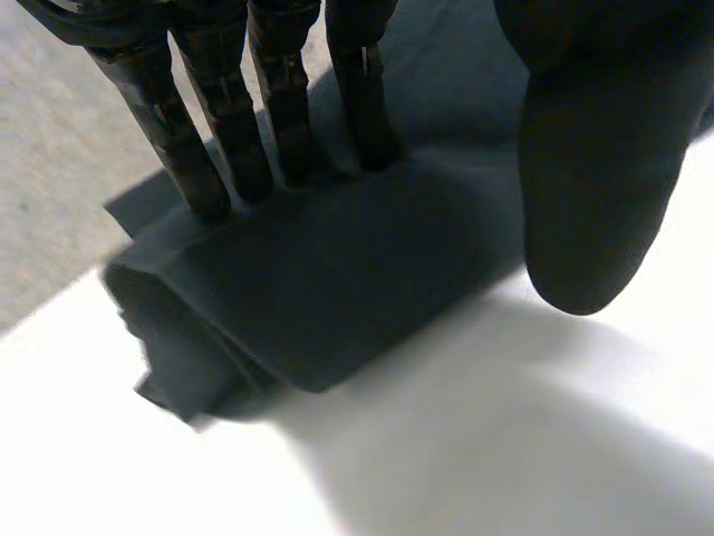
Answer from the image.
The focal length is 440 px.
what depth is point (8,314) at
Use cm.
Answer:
51.9 centimetres
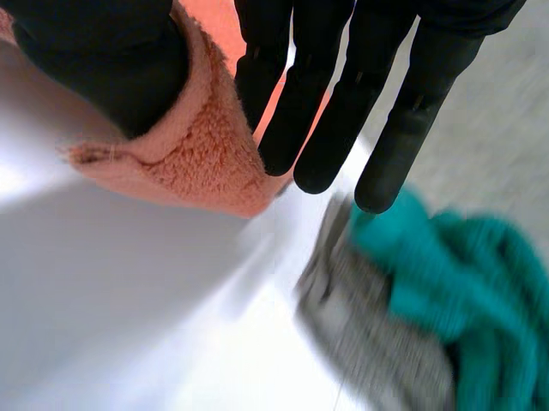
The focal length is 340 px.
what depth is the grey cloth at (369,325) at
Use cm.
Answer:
21.4 centimetres
